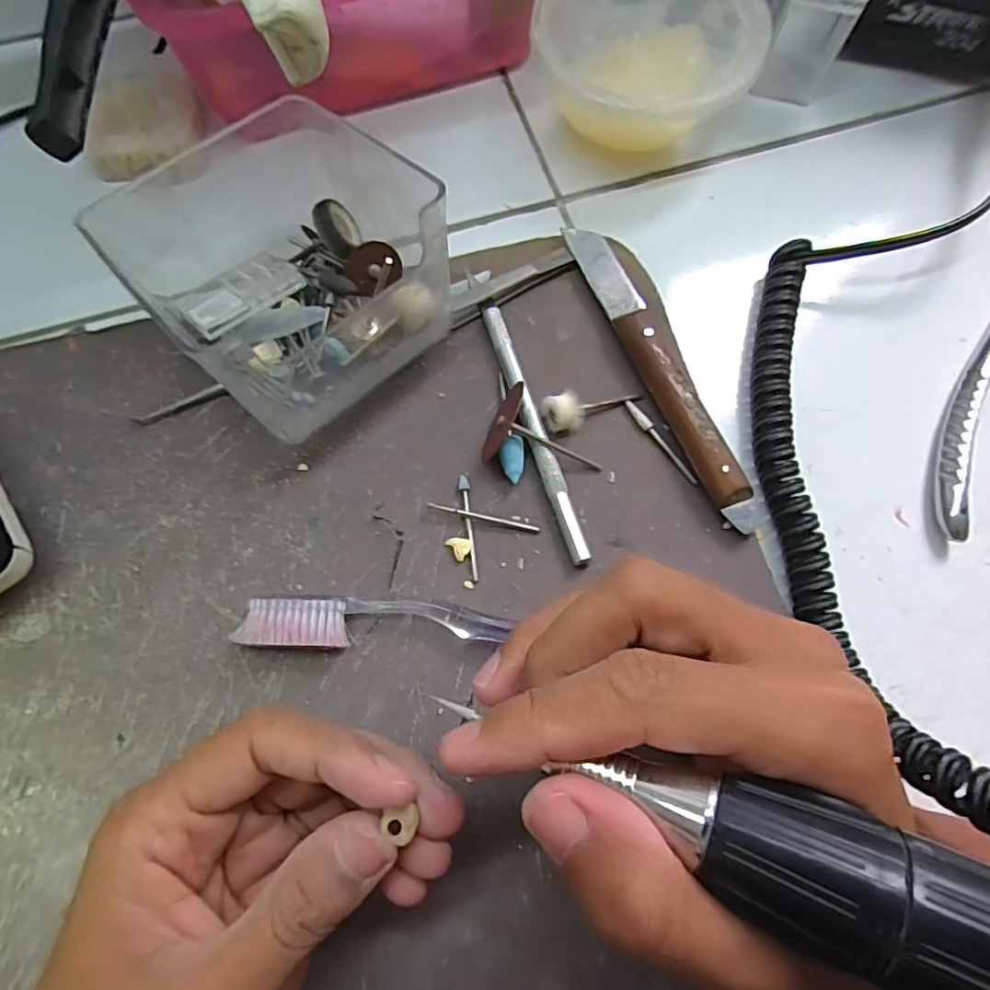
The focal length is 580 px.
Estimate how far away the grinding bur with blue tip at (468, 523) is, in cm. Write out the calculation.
Edges: (462, 474), (473, 584)
Real size across the view ≈ 4.3 cm
Apparent size = √((473 - 462)² + (584 - 474)²) = 111 px
Distance = focal length · real size / apparent size = 580 · 4.3 / 111 = 22.5 cm
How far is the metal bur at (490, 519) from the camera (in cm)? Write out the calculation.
Edges: (428, 507), (540, 530)
Real size across the view ≈ 4.5 cm
Apparent size = √((540 - 428)² + (530 - 507)²) = 114 px
Distance = focal length · real size / apparent size = 580 · 4.5 / 114 = 22.9 cm
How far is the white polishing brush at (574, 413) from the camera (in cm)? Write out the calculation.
Edges: (543, 421), (640, 395)
Real size across the view ≈ 4.1 cm
Apparent size = √((640 - 543)² + (421 - 395)²) = 100 px
Distance = focal length · real size / apparent size = 580 · 4.1 / 100 = 23.8 cm
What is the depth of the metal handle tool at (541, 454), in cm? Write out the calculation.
Edges: (490, 304), (585, 567)
Real size across the view ≈ 11.4 cm
Apparent size = √((585 - 490)² + (567 - 304)²) = 280 px
Distance = focal length · real size / apparent size = 580 · 11.4 / 280 = 23.6 cm
